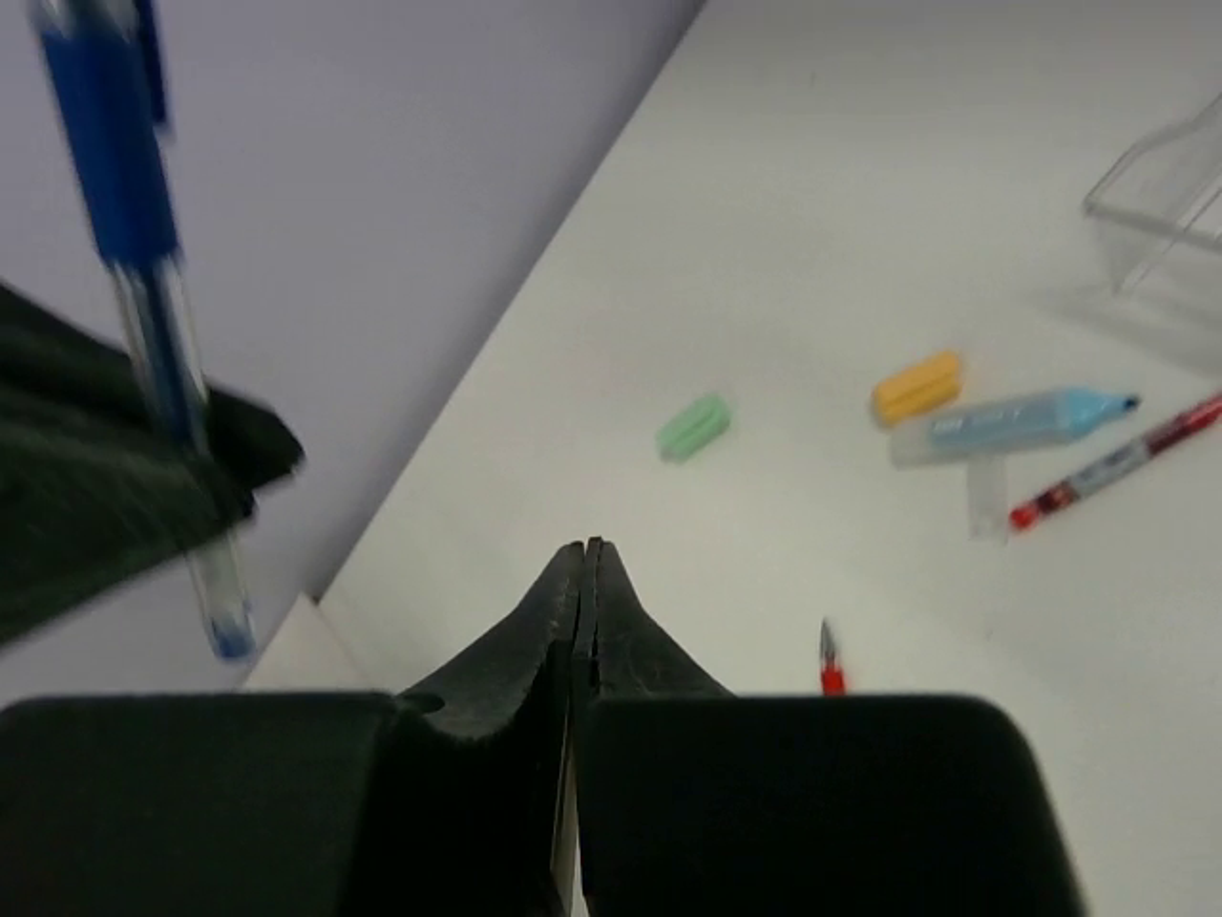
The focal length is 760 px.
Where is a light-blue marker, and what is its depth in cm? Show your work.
Location: (1058, 415)
Edge pixels: (1010, 400), (1019, 449)
Apparent size = sqrt((1019 - 1010)**2 + (449 - 400)**2) = 50 px
Real size ~ 2.3 cm
Distance from the camera = focal length * real size / apparent size = 760 * 2.3 / 50 = 35.0 cm
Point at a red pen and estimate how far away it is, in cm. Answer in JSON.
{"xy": [829, 658], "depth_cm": 35.5}
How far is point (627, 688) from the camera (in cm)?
7.8
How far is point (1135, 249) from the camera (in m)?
0.35
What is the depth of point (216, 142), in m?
0.51
